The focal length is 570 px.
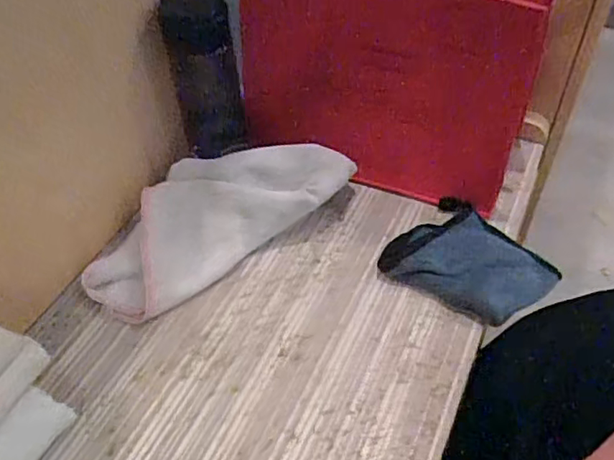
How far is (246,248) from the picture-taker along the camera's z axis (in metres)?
0.57

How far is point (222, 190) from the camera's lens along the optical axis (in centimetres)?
58.4

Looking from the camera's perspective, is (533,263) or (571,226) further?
(571,226)

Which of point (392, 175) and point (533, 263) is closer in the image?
point (533, 263)

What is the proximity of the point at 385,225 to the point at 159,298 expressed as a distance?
0.25 meters

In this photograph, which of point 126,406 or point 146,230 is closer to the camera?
point 126,406

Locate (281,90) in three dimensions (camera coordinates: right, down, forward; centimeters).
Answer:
(-3.1, -16.6, 67.9)

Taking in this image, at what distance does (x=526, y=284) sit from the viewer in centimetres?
54.6

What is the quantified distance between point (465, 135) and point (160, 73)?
371mm

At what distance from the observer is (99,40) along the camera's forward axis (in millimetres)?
575

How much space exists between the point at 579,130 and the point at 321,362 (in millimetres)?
1186

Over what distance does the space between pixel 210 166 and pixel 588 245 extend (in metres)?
1.14

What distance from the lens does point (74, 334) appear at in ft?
1.80

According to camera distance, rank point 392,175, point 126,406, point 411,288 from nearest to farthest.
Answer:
point 126,406
point 411,288
point 392,175

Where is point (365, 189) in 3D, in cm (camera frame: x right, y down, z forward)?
(6.6, -4.7, 65.6)

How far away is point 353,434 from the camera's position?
464mm

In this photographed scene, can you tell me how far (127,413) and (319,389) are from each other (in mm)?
166

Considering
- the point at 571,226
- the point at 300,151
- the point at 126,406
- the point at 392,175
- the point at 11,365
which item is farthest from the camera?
the point at 571,226

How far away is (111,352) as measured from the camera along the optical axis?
0.53 metres

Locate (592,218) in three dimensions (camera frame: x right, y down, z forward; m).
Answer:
(0.698, -0.028, 1.416)

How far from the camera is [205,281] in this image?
56.9 cm

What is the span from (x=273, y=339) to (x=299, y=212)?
132 mm

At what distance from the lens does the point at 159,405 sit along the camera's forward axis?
0.49m
